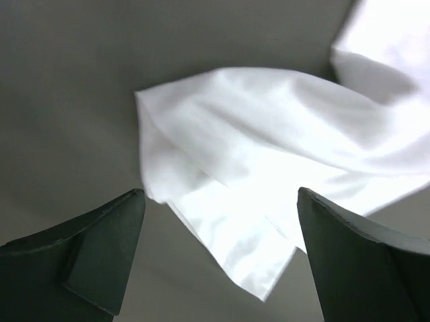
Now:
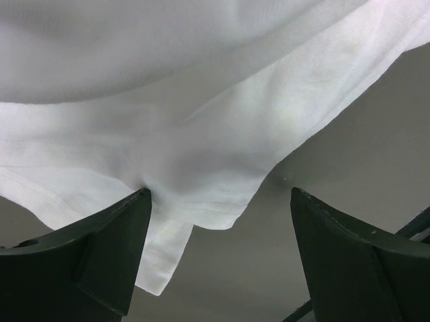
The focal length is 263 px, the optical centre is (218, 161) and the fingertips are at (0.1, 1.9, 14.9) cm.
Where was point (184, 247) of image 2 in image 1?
[281, 267]
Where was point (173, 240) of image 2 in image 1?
[275, 261]
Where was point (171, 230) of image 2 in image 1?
[273, 254]
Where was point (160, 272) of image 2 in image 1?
[263, 283]
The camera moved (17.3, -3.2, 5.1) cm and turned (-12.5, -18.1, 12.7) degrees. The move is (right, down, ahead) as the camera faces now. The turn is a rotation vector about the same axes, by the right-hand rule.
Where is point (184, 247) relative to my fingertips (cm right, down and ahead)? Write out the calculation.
Same point in image 1: (281, 267)
Lens distortion: small
Corrected for the turn = (281, 267) rotated by (12.5, 18.1, -12.7) degrees = (391, 188)
Disparity in x = 391 − 184 = 207 px
Pixels from centre = 391 − 218 = 173 px
Depth = (focal length × move right − pixels from centre × move ahead) / disparity = (263 × 17.3 − 173 × 5.1) / 207 = (4549.9 − 882.3) / 207 = 3667.6 / 207 = 17.7 cm
Right of the camera = (x − centre x) × depth / focal length = (184 − 218) × 17.7 / 263 = -2.3 cm
Down from the camera = (y − centre y) × depth / focal length = (247 − 161) × 17.7 / 263 = 5.8 cm
From the fingertips = (right, down, depth) − fingertips = (-2.3, 5.8, 17.7) − (0.1, 1.9, 14.9) = (-2.4, 3.9, 2.8) cm
If I closed now, would that point be between the fingertips? no
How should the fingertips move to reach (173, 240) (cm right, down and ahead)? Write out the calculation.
Same point in image 1: (275, 261)
Lens distortion: small
Corrected for the turn = (275, 261) rotated by (12.5, 18.1, -12.7) degrees = (382, 183)
Disparity in x = 382 − 173 = 209 px
Pixels from centre = 382 − 218 = 164 px
Depth = (focal length × move right − pixels from centre × move ahead) / disparity = (263 × 17.3 − 164 × 5.1) / 209 = (4549.9 − 836.4) / 209 = 3713.5 / 209 = 17.8 cm
Right of the camera = (x − centre x) × depth / focal length = (173 − 218) × 17.8 / 263 = -3.0 cm
Down from the camera = (y − centre y) × depth / focal length = (240 − 161) × 17.8 / 263 = 5.3 cm
From the fingertips = (right, down, depth) − fingertips = (-3.0, 5.3, 17.8) − (0.1, 1.9, 14.9) = (-3.1, 3.4, 2.9) cm
If I closed now, would that point be between the fingertips? no
